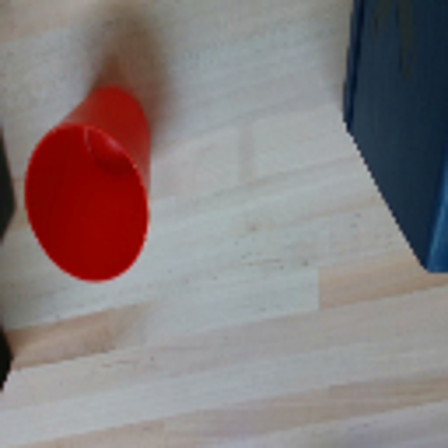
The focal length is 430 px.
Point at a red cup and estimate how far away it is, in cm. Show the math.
Pixel: (85, 194)
Endpoints: (26, 183), (145, 183)
Apparent size = 145 − 26 = 119 px
True size ≈ 8.1 cm
Distance from the camera = focal length × true size / apparent size = 430 × 8.1 / 119 = 29.3 cm
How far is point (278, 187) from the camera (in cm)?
36.0
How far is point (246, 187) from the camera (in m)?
0.360
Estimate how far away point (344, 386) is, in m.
0.439
